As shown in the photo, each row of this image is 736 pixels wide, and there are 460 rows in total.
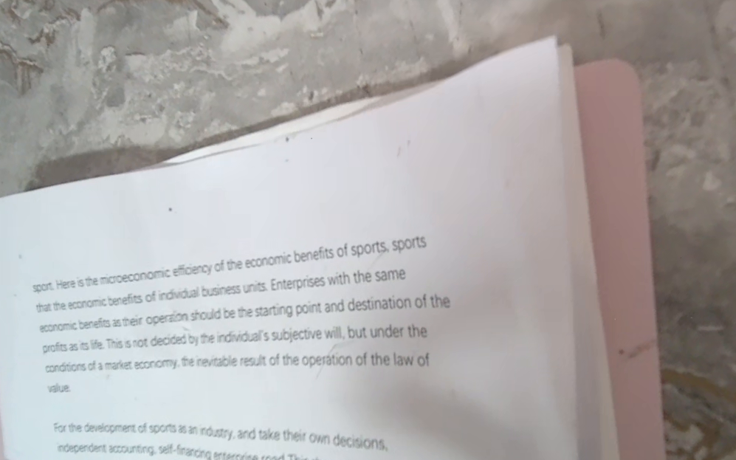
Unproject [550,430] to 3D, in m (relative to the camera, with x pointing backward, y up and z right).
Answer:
(-0.102, -0.041, 0.040)

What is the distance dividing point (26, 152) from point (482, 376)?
19.2cm

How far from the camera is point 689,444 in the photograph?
8.8 centimetres

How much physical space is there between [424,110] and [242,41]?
0.064m

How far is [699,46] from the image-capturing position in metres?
0.092

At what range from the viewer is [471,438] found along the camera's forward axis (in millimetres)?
111

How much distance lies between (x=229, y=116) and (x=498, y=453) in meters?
0.114

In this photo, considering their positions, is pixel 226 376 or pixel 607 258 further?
pixel 226 376

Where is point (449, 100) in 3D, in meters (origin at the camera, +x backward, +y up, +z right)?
(-0.117, 0.028, 0.019)

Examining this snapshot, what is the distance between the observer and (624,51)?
3.90 inches

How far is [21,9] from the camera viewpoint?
212 millimetres

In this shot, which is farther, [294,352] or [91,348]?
[91,348]

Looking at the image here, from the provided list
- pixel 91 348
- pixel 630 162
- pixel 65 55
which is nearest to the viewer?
pixel 630 162

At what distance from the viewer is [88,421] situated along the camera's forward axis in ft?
0.565

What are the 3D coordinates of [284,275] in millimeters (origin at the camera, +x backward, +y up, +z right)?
(-137, -12, -22)

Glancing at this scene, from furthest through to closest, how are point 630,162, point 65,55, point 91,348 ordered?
point 65,55, point 91,348, point 630,162

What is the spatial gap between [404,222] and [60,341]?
0.135 metres

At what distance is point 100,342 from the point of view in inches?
6.71

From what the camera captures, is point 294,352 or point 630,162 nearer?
point 630,162

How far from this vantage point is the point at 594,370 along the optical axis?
0.098m

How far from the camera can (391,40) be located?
0.415 ft

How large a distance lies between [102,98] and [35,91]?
4.1 centimetres

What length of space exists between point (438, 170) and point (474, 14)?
0.034m
